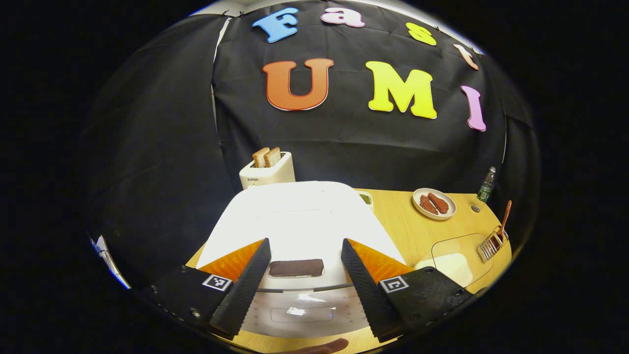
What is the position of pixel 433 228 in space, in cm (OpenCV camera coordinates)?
(38.2, 17.8, 36.9)

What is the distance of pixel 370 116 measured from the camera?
0.583 meters

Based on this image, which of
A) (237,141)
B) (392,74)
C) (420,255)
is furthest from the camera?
(237,141)

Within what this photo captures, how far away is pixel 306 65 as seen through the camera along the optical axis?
1.651 ft

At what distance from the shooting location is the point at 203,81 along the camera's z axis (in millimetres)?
440

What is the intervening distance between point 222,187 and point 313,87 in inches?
27.09

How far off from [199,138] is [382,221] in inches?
31.95

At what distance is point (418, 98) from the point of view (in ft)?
1.615

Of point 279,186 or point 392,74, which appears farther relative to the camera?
point 392,74

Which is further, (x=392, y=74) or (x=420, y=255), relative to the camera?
(x=392, y=74)

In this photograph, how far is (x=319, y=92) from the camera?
0.560 metres

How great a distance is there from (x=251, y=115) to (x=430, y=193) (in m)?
0.867

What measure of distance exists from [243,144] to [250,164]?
309mm

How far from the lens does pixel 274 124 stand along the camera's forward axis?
24.73 inches

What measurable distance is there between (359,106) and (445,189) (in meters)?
0.693

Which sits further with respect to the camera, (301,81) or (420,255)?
(301,81)

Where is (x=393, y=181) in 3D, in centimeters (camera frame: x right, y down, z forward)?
(38.6, 1.0, 68.9)

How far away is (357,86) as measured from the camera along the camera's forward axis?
532 millimetres

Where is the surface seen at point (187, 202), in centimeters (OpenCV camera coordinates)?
(-57.7, 12.2, 53.8)

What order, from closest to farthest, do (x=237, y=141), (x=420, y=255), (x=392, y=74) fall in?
(x=420, y=255) → (x=392, y=74) → (x=237, y=141)

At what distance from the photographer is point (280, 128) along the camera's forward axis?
635 mm

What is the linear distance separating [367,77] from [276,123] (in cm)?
46.0

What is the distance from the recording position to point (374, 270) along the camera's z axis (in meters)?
0.090
